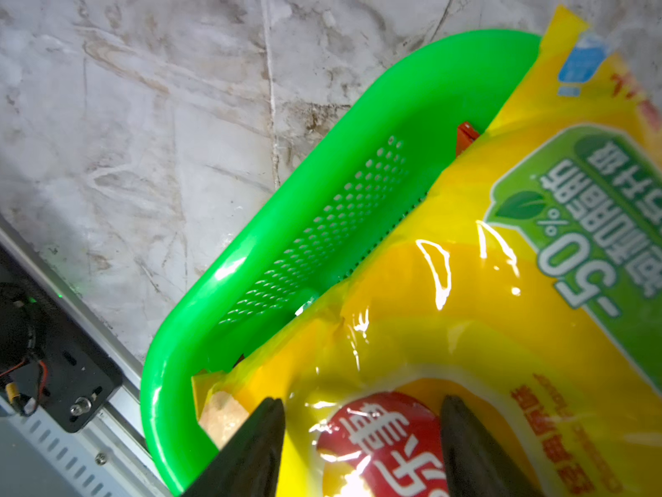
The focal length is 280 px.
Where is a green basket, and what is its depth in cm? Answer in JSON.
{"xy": [367, 175], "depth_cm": 13.9}
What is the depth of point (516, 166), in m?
0.084
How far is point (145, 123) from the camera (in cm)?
22.5
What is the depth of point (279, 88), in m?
0.214
